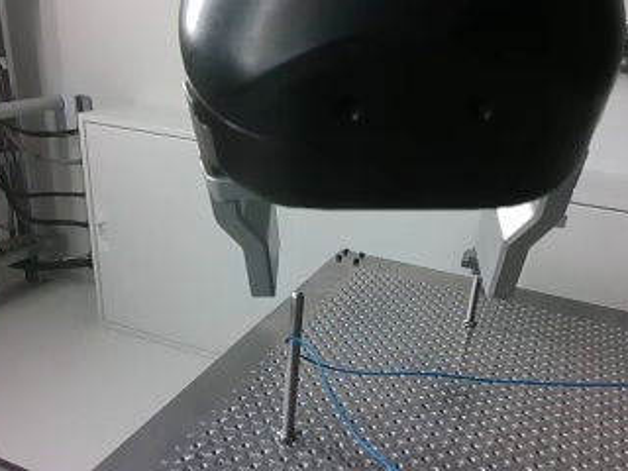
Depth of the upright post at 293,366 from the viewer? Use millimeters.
The upright post at 293,366 sits about 545 mm away.
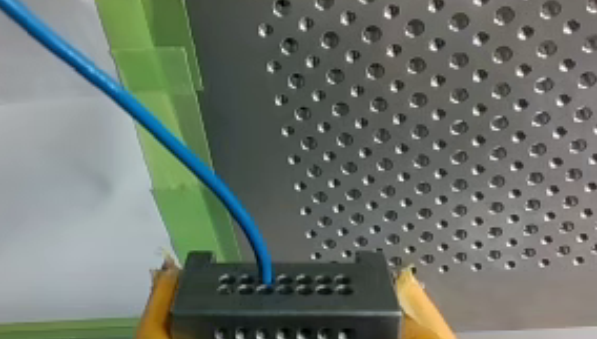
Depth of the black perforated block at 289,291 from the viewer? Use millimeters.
The black perforated block at 289,291 sits about 117 mm away.
